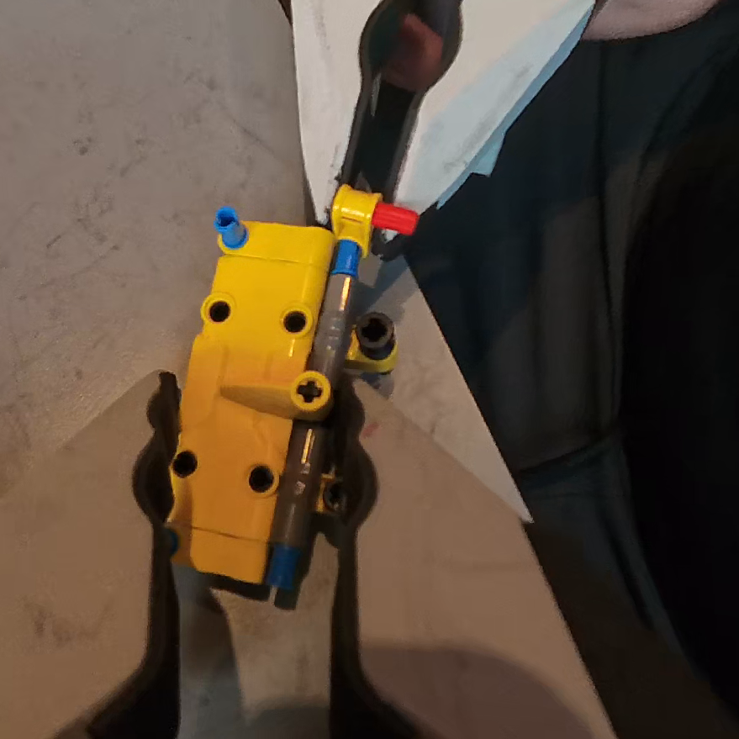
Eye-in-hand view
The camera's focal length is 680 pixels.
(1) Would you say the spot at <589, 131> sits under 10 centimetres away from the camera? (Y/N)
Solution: N
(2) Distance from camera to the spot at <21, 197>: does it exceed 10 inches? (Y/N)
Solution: N
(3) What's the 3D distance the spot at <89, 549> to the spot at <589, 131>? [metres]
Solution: The distance is about 0.273 metres.
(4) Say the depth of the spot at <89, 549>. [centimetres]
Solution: It's roughly 8.2 centimetres from the lens.
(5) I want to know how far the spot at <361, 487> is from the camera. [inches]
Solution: Somewhere near 4.1 inches.
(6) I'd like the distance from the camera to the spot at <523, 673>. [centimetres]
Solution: 7.3 centimetres.
